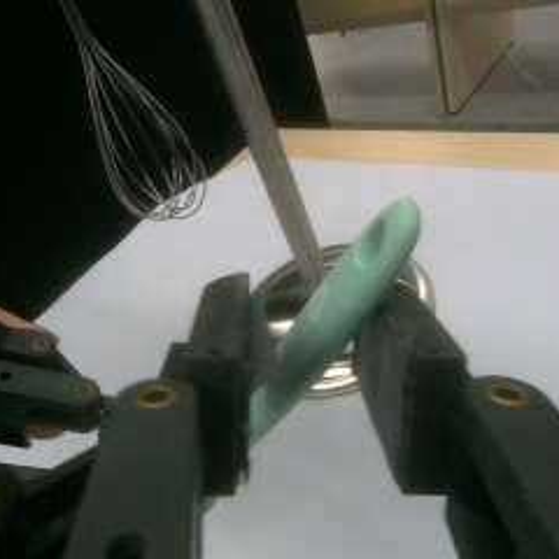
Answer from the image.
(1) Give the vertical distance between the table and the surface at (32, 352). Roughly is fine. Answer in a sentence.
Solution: It's 172 mm up.
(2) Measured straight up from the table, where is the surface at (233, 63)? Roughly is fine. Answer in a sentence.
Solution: It's 188 mm up.
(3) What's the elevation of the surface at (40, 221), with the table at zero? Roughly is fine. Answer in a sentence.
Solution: It's 42 mm up.
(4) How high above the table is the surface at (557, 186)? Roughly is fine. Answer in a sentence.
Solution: It's 0 mm up.
